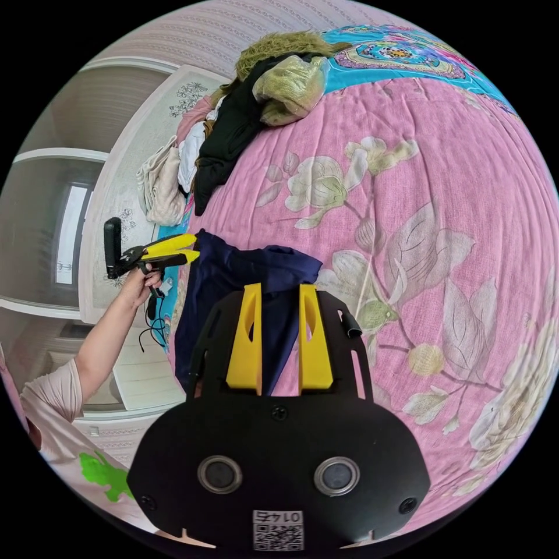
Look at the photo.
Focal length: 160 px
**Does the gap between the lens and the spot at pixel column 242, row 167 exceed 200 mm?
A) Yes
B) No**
A

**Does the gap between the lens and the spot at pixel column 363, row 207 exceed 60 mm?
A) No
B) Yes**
B

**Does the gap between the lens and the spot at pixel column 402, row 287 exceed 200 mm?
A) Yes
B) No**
B

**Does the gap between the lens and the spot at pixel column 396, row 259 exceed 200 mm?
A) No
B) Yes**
A

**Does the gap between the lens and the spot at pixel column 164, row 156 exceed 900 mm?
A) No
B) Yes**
A

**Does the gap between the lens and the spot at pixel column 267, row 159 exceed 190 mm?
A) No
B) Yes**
B

